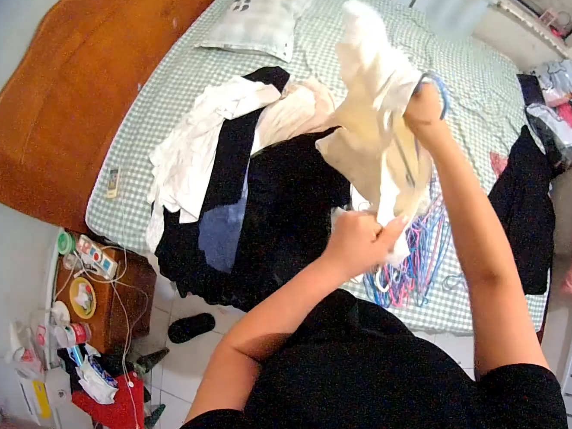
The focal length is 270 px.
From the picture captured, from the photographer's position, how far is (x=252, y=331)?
345 mm

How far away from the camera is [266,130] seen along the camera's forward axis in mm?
804

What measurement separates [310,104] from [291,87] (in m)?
0.148

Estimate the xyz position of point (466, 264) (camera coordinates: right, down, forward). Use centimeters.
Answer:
(24.5, 7.2, 30.1)

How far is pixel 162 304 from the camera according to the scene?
118.7cm

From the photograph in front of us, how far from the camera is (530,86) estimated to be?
3.287 ft

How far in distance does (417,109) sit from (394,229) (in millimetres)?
160

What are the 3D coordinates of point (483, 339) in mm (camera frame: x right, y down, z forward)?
(243, 166, 244)

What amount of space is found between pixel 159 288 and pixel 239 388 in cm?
114.7

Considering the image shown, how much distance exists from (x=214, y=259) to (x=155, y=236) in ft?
0.785

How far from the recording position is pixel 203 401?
245 mm

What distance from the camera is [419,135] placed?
305 millimetres

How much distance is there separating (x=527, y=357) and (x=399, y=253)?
57.1cm

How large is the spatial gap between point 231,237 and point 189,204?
17.7cm

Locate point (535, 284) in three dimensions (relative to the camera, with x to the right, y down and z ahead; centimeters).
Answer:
(112.0, 34.2, 78.5)

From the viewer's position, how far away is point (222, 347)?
0.355 metres

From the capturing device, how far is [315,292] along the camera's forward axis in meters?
0.341

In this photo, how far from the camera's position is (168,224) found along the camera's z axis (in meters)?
0.834
